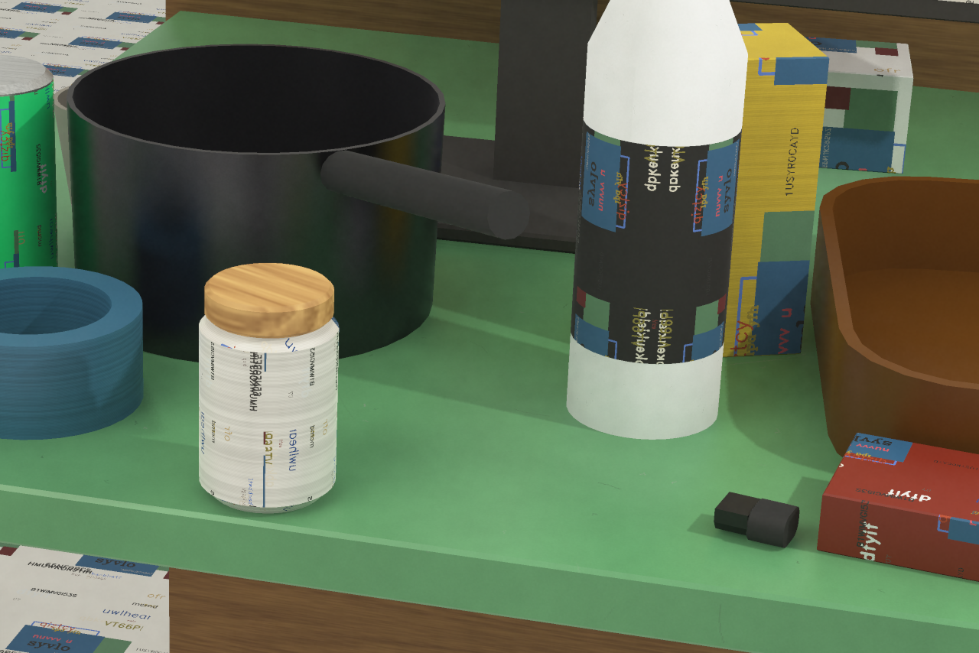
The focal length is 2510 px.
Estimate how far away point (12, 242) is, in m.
1.33
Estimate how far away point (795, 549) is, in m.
1.12
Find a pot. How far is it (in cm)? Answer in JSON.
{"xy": [268, 199], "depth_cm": 124.9}
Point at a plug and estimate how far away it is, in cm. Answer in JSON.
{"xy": [757, 518], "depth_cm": 111.6}
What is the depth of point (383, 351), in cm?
131.0
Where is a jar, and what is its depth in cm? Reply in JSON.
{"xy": [268, 388], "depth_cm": 110.0}
